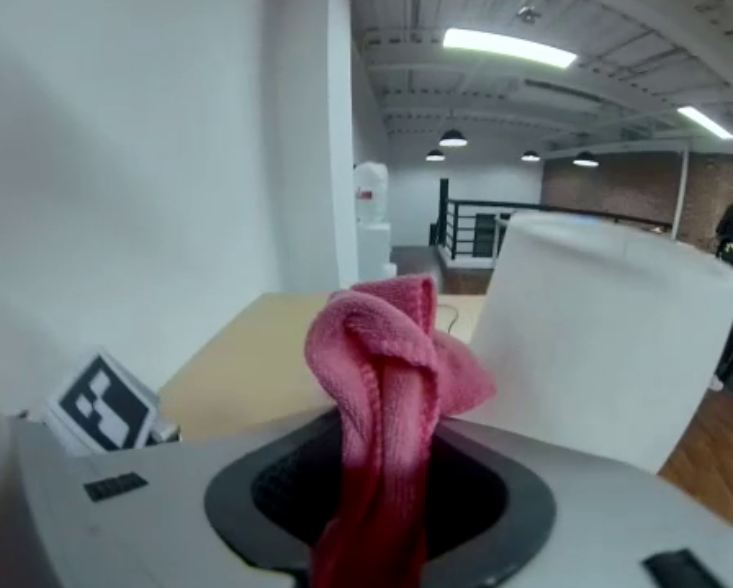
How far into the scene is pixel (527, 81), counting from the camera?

The camera is 2.39 m from pixel (527, 81).

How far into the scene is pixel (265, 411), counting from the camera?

The camera is 0.46 m from pixel (265, 411).

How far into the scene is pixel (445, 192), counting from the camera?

The camera is 3.96 m from pixel (445, 192).

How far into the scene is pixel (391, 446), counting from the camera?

The camera is 0.08 m from pixel (391, 446).

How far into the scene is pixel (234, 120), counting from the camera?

The camera is 0.72 m from pixel (234, 120).

